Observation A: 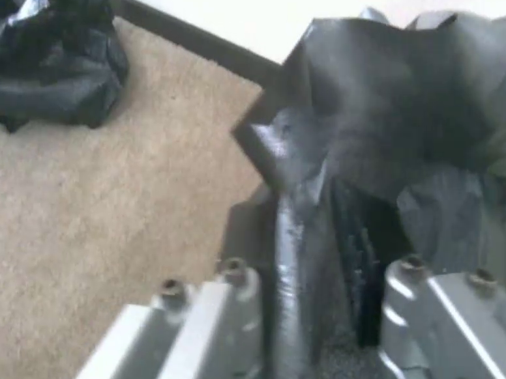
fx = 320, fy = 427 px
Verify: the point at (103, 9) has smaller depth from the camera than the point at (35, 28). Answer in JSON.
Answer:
{"value": false}
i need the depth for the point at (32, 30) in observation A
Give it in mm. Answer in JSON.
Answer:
{"value_mm": 629}
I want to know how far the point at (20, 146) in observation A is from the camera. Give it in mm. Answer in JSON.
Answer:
{"value_mm": 642}
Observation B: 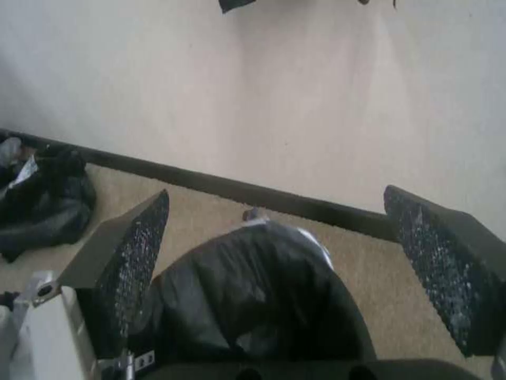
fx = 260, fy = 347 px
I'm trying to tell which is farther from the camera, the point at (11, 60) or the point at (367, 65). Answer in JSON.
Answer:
{"value": "point at (11, 60)"}
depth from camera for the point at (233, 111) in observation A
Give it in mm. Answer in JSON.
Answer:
{"value_mm": 629}
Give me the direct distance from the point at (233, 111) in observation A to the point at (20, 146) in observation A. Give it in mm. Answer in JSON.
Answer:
{"value_mm": 413}
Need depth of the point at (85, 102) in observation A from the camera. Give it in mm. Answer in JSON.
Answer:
{"value_mm": 624}
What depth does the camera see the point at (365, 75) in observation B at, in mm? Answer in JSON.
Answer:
{"value_mm": 421}
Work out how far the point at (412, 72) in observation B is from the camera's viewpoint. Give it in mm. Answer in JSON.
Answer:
{"value_mm": 392}
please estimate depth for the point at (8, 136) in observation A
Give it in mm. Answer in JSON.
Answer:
{"value_mm": 658}
